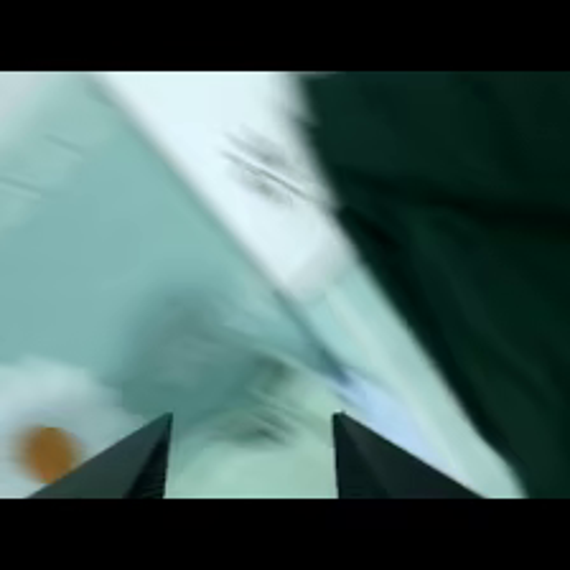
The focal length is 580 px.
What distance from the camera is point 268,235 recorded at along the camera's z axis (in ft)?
1.165

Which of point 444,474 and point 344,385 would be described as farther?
point 344,385

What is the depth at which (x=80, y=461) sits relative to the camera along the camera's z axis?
36.9 cm

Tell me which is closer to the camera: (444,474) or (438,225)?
(444,474)

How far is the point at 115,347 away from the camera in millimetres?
363

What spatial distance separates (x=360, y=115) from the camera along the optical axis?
344 millimetres

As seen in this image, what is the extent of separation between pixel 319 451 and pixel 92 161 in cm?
23.0

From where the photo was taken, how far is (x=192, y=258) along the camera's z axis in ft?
1.186

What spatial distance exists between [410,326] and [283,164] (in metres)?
0.130

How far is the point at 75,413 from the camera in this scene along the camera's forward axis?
14.41 inches

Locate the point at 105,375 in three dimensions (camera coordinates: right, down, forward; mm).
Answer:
(-88, 36, 364)

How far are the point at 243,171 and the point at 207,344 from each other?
0.108 m

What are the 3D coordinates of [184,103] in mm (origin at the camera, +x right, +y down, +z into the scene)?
(-37, -126, 341)

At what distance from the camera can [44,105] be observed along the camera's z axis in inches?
13.30

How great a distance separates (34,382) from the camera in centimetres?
36.1

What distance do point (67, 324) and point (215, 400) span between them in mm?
103

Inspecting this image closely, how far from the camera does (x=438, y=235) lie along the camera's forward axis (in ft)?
1.181

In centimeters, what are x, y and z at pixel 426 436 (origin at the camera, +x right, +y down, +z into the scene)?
(11.8, 7.8, 38.6)

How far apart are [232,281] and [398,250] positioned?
105 millimetres

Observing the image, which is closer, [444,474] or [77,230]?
[444,474]

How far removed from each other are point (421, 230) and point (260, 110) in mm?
121
